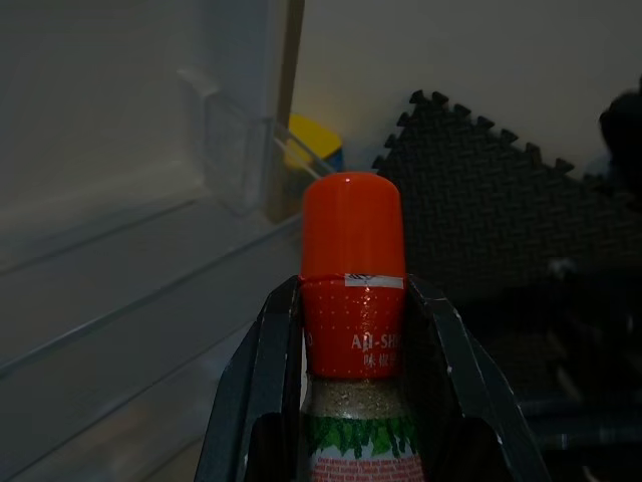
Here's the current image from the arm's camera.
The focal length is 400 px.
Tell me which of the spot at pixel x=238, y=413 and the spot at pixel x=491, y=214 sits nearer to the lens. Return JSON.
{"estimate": "spot at pixel x=238, y=413"}
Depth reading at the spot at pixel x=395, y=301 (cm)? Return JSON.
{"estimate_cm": 9.2}
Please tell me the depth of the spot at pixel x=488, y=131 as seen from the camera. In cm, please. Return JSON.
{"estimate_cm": 79.4}
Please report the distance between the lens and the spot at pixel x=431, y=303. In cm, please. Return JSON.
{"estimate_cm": 8.9}
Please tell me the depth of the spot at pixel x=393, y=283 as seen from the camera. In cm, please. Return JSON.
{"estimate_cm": 9.2}
